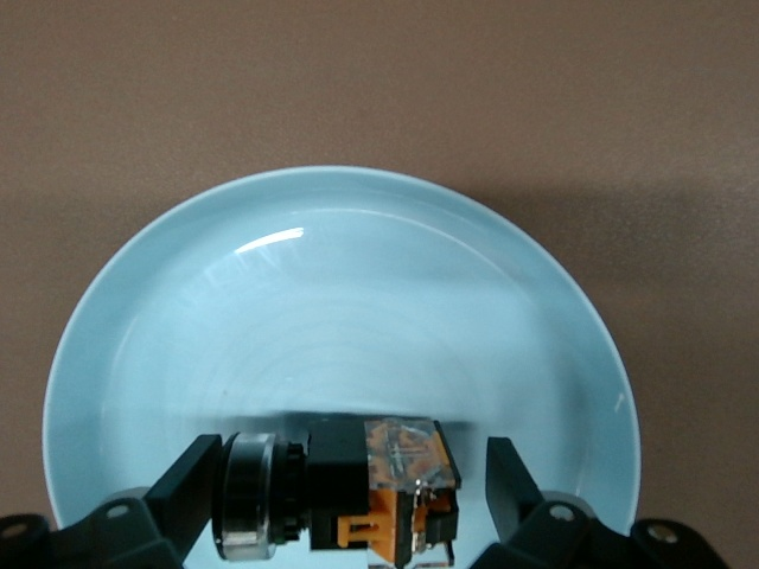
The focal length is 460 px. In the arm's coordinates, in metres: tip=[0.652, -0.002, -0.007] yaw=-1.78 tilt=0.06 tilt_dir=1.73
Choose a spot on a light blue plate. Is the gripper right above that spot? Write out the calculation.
Light blue plate: pixel (357, 178)
Where the gripper would land: (354, 463)
Error right in the picture ≈ 0.006 m
Error up in the picture ≈ 0.096 m
Picture right, in the arm's axes = (cos(yaw), sin(yaw)) = (cos(-1.78), sin(-1.78)) = (-0.208, -0.978)
Picture up, in the arm's axes = (-sin(yaw), cos(yaw)) = (0.978, -0.208)
Move = error right · picture right + error up · picture up = 0.006 · (-0.208, -0.978) + 0.096 · (0.978, -0.208) = (0.093, -0.026) m
Target = tip + move = (0.652, -0.002) + (0.093, -0.026) = (0.745, -0.028) m
Distance to move = √(0.093² + (-0.026)²) = 0.097 m
Lined up (within 0.02 m)? 0.097 ≥ 0.02, so no
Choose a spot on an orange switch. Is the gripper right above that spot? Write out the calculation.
Orange switch: pixel (380, 480)
Where the gripper would land: (354, 463)
Error right in the picture ≈ 0.011 m
Error up in the picture ≈ 0.014 m, ignoring height (the point only appears below the landing spot because of the viewpoint)
Picture right, in the arm's axes = (cos(yaw), sin(yaw)) = (cos(-1.78), sin(-1.78)) = (-0.208, -0.978)
Picture up, in the arm's axes = (-sin(yaw), cos(yaw)) = (0.978, -0.208)
Move = error right · picture right + error up · picture up = 0.011 · (-0.208, -0.978) + 0.014 · (0.978, -0.208) = (0.011, -0.014) m
Target = tip + move = (0.652, -0.002) + (0.011, -0.014) = (0.663, -0.016) m
Distance to move = √(0.011² + (-0.014)²) = 0.018 m
Lined up (within 0.02 m)? 0.018 < 0.02, so yes
